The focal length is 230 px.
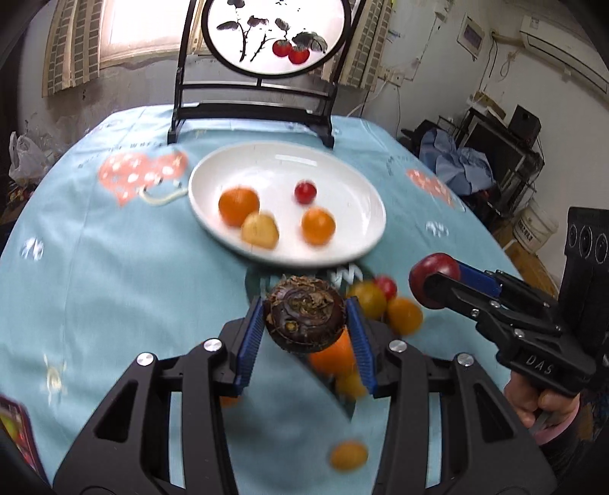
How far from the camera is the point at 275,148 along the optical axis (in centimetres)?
37.0

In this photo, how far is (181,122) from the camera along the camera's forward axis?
413 millimetres

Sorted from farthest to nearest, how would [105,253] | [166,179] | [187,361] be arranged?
[166,179] > [105,253] > [187,361]

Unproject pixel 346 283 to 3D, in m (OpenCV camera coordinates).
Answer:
(0.044, 0.045, 0.245)

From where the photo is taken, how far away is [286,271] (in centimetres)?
23.6

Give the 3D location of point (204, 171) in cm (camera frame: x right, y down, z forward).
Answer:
(-13.1, -9.3, 28.0)

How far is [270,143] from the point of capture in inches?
14.45

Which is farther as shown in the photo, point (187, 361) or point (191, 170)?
point (191, 170)

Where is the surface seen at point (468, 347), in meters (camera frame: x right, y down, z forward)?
(0.198, 0.129, 0.210)

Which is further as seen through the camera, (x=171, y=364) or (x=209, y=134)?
(x=209, y=134)

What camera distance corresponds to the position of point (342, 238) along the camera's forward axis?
0.924 feet

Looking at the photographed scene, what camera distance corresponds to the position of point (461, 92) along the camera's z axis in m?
1.083

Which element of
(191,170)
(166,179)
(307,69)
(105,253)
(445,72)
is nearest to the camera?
(105,253)

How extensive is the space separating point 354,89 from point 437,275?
121.8 cm

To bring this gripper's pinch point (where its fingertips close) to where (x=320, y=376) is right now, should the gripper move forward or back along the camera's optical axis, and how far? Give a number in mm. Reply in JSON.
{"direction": "forward", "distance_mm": 38}

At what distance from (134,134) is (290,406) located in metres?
0.545

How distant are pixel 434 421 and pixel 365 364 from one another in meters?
0.174

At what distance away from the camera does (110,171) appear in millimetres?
252

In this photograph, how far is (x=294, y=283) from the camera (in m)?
0.118

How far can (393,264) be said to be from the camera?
283 mm

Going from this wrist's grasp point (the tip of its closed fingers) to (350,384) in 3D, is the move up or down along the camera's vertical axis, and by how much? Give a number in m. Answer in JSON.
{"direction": "down", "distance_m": 0.074}

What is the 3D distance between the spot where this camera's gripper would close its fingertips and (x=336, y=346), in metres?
0.053

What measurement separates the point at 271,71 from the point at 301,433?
566mm

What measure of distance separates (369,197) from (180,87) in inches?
16.57

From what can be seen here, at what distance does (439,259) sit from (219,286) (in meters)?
0.183

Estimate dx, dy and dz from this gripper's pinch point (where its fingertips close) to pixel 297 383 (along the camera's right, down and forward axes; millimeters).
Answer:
(-6, 78, 31)

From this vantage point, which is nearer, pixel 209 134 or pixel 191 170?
pixel 191 170
